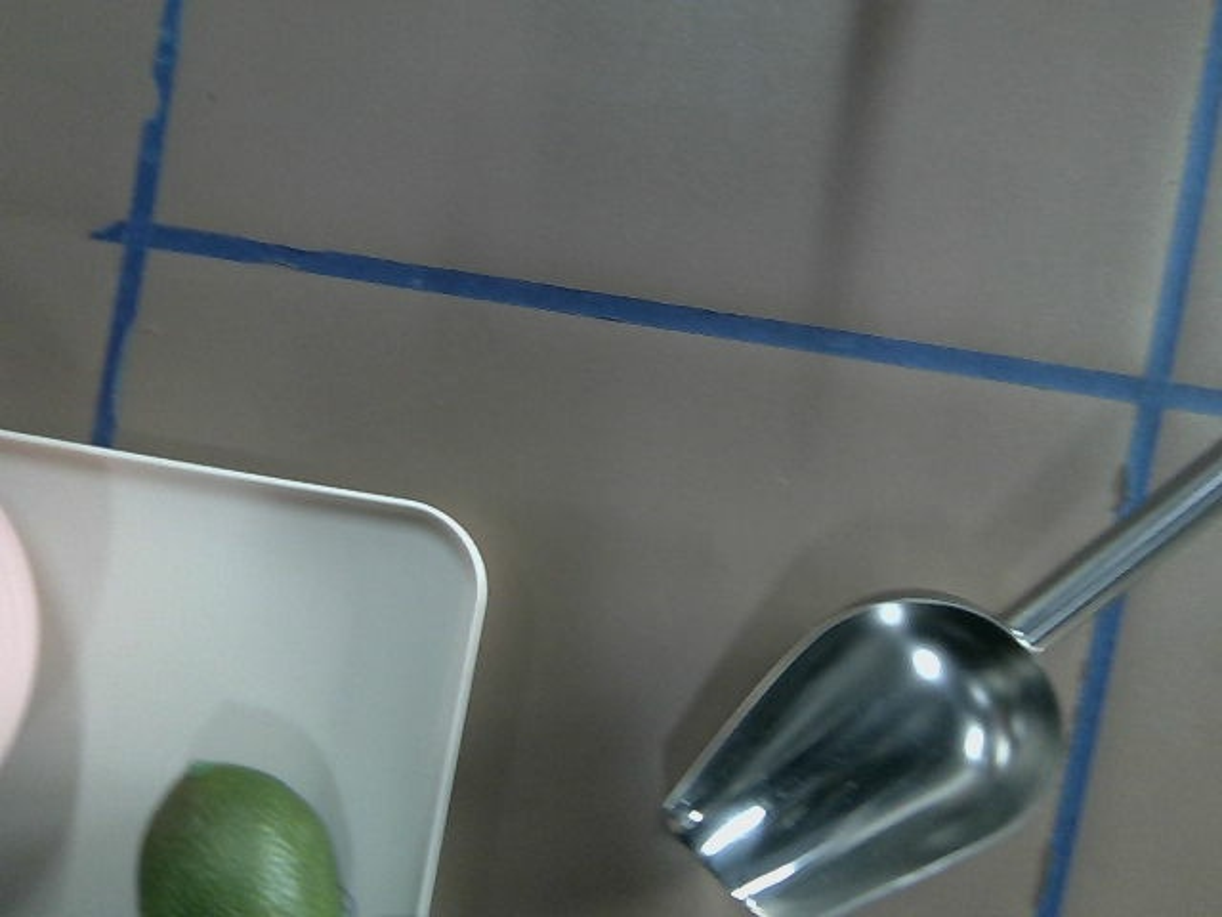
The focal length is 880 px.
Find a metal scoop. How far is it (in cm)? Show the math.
Location: (898, 740)
Endpoints: (924, 595), (1029, 805)
Size in pixels = √((1029 − 924)² + (805 − 595)²) = 235 px
Actual size ≈ 8.5 cm
Distance from the camera = focal length × actual size ÷ size in pixels = 880 × 8.5 ÷ 235 = 31.8 cm
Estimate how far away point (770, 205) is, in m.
0.34
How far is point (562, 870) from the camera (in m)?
0.35
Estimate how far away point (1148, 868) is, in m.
0.35
